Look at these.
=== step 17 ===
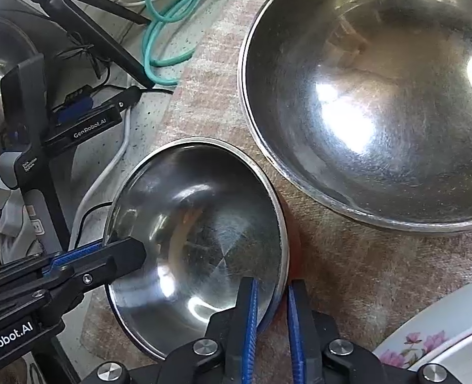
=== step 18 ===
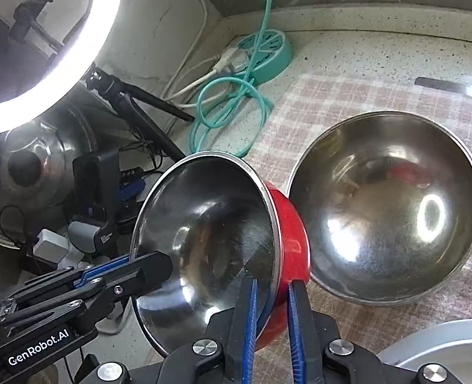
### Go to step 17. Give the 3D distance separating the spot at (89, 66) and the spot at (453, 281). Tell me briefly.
Just about 483 millimeters.

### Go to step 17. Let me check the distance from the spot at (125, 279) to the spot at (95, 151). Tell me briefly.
Estimated: 229 millimeters.

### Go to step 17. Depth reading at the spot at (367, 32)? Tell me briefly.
It's 126 millimeters away.

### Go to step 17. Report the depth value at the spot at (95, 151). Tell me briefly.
341 millimeters.

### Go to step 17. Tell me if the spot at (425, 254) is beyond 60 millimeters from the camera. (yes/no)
Yes.

